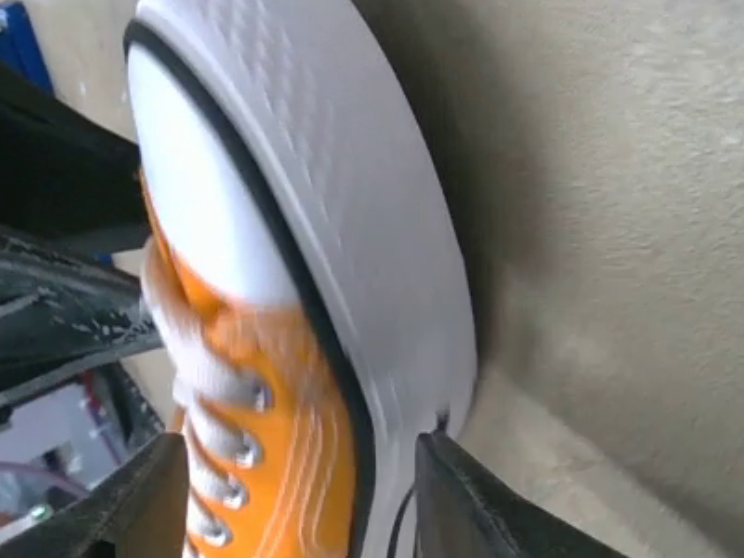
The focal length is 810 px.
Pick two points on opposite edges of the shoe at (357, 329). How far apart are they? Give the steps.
Actual size: about 5.4 cm
Opposite edges: (166, 347), (470, 319)
Size in pixels = sqrt((470 - 166)^2 + (347 - 319)^2) = 305 px
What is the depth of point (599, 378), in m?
0.133
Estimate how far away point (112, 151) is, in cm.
20.6
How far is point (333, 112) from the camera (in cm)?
12.3
